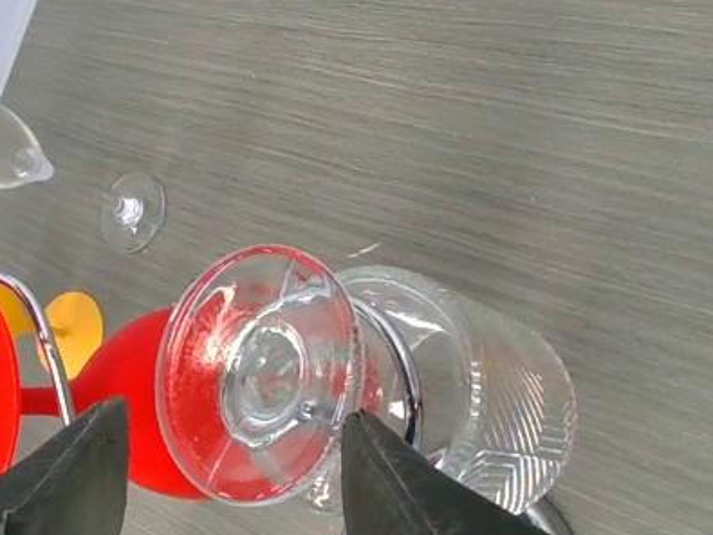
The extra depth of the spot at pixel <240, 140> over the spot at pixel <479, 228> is 9.1 centimeters.
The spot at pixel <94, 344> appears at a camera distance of 61.7 centimeters.
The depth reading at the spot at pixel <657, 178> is 48.3 centimeters.
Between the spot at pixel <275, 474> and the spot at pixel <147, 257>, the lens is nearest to the spot at pixel <275, 474>.
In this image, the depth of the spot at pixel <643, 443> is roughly 45.1 centimeters.
